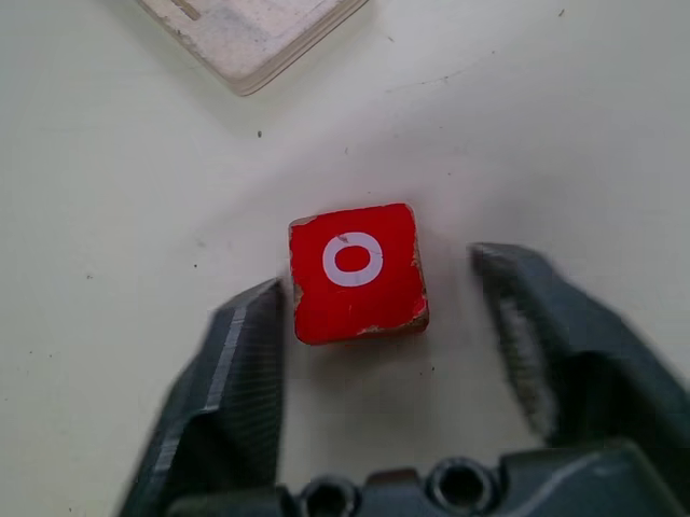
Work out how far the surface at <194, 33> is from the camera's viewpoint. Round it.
0.12 m

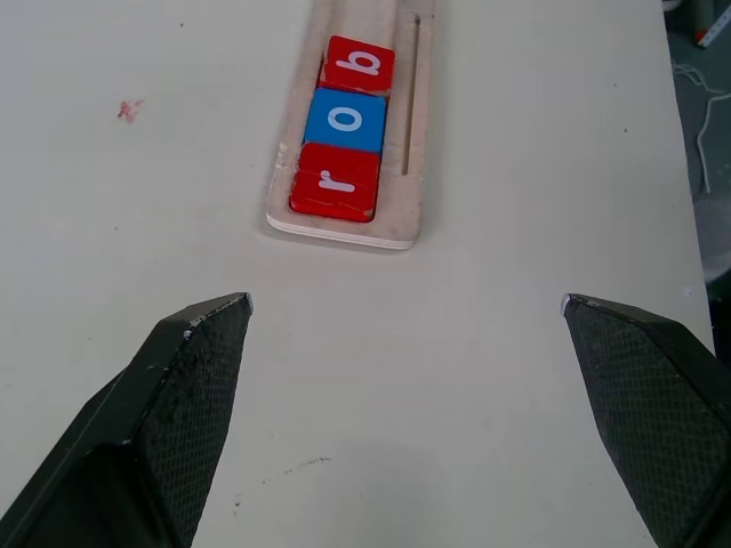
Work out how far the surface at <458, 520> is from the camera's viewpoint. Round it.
0.14 m

